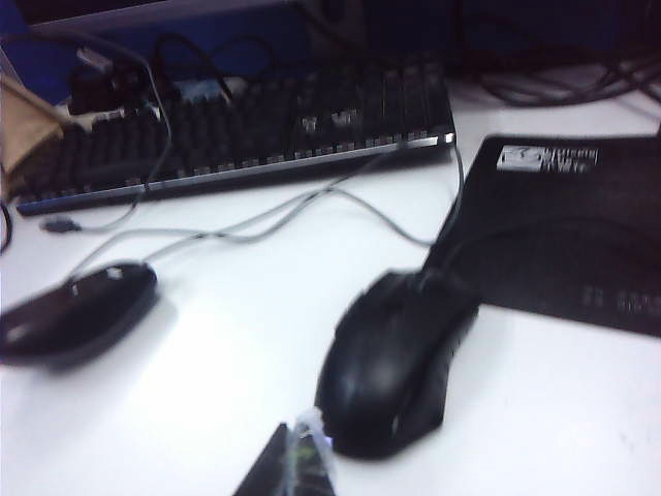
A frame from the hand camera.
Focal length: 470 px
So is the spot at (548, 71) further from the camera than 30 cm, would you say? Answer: yes
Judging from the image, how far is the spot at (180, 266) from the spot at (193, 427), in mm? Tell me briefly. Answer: Taking depth into account, the spot at (180, 266) and the spot at (193, 427) are 149 mm apart.
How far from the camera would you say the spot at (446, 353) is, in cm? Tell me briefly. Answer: Along the camera's viewing axis, the spot at (446, 353) is 23.8 cm out.
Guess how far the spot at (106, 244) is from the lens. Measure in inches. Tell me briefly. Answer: The distance between the lens and the spot at (106, 244) is 16.3 in.
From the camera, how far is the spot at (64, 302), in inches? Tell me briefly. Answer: The camera sees the spot at (64, 302) at a depth of 11.7 in.
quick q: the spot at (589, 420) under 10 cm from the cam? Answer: no
